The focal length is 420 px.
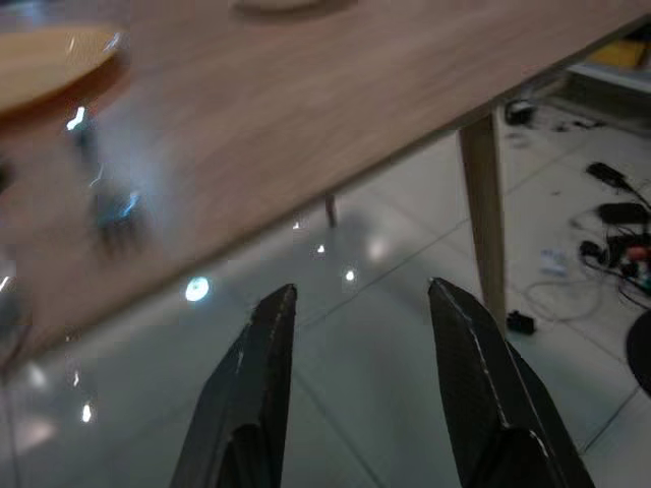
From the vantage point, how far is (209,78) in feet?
1.187

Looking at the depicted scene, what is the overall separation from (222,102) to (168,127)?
0.157 feet

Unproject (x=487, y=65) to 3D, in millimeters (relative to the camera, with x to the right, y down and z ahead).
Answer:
(123, -139, 320)

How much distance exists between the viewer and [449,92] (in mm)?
297

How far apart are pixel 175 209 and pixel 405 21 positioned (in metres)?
0.307

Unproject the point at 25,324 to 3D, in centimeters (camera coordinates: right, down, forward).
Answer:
(-13.8, 3.6, 18.8)

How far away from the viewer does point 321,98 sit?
31.2 centimetres

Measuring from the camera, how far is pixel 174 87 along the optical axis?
35.6 centimetres

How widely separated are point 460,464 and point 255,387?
0.043m

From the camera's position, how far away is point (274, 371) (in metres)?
0.075

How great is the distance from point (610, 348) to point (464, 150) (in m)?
0.654

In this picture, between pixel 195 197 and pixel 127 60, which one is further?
pixel 127 60

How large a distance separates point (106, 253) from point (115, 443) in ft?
2.720

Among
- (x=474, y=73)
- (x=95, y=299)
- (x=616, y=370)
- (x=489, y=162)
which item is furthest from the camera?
(x=616, y=370)

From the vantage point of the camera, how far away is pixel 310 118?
0.292 metres

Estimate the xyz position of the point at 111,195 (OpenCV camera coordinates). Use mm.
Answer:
(-131, -30, 249)

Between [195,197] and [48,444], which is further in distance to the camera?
[48,444]

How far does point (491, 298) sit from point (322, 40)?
50.7 cm

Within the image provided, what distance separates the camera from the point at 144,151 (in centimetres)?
28.2

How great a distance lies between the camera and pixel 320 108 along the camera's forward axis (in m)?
0.300

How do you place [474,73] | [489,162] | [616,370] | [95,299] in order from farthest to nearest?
[616,370], [489,162], [474,73], [95,299]

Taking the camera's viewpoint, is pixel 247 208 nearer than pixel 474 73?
Yes

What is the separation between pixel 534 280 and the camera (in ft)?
3.377
